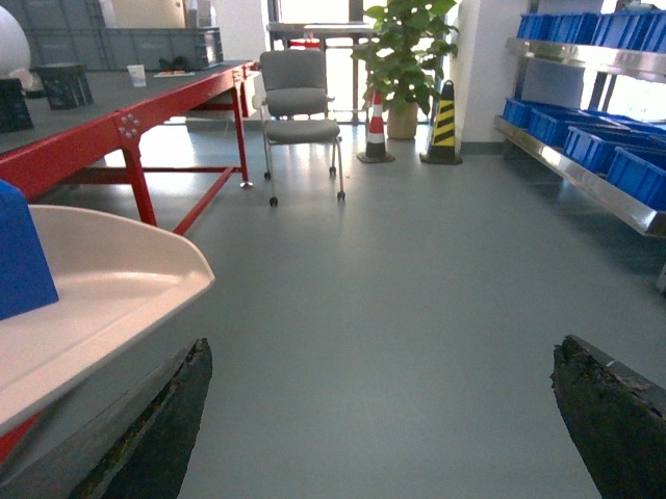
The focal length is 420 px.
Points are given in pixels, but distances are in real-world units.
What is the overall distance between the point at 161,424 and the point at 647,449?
8.6 centimetres

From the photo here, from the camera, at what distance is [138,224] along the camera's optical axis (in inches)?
12.39

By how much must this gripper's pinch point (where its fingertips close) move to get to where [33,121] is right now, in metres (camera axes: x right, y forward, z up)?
(-0.914, 1.125, 0.428)

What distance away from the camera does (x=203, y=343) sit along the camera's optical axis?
0.098m

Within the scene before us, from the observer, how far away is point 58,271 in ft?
0.998

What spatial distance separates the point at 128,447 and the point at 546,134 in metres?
3.046

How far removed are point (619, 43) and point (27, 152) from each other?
2.433m

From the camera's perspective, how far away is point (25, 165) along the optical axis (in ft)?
3.213

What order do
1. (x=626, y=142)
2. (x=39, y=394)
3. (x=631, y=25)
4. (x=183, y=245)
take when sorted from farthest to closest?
(x=626, y=142), (x=631, y=25), (x=183, y=245), (x=39, y=394)

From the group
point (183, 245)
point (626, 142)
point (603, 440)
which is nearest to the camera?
point (603, 440)

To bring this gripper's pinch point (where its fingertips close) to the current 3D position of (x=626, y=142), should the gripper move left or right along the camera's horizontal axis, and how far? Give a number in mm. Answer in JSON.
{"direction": "right", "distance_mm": 1679}

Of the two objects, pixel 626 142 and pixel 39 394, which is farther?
pixel 626 142

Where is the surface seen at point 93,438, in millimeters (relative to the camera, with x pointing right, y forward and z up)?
(-41, 68, -30)

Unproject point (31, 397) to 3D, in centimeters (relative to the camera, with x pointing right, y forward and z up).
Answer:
(-15.1, 20.3, -6.9)

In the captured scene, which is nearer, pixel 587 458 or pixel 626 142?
pixel 587 458

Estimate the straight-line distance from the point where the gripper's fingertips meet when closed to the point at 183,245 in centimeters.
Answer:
24.2

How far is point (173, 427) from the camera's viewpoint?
8.2 centimetres

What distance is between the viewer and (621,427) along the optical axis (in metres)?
0.075

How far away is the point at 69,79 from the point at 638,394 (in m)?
1.747

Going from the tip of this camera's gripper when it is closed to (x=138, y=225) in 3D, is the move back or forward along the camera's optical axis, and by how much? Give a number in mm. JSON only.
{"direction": "forward", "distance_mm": 211}

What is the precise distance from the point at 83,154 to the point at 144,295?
1.114 meters

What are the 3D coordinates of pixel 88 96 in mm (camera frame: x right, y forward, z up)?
(-910, 1502, 587)

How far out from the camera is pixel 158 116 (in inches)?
64.26

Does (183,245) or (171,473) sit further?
(183,245)

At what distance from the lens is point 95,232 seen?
1.016 feet

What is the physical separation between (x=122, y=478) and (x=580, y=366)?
89 mm

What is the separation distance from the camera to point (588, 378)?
84 millimetres
